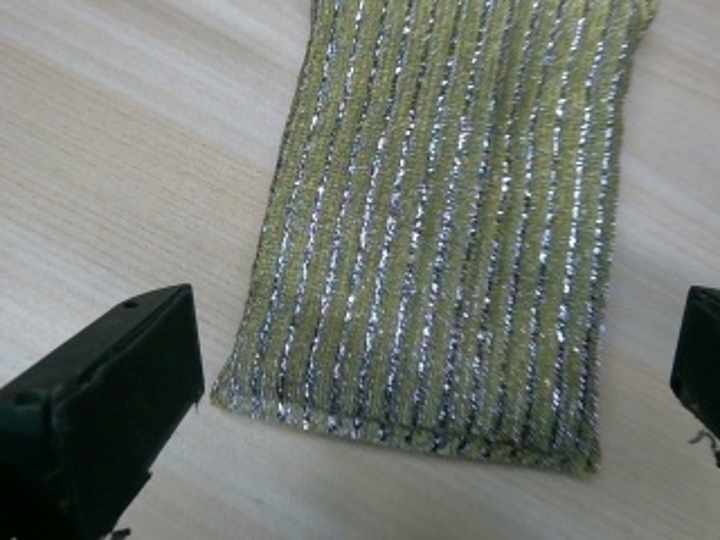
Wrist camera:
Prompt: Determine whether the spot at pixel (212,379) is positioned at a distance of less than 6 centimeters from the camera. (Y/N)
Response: N

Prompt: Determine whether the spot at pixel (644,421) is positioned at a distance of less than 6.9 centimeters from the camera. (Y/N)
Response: N

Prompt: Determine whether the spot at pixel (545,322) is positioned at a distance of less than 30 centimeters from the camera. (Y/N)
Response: Y

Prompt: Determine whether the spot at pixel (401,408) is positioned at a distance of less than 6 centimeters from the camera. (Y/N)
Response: N

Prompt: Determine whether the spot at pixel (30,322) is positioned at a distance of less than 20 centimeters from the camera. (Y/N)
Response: Y

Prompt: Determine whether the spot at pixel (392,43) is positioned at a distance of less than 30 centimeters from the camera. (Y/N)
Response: Y

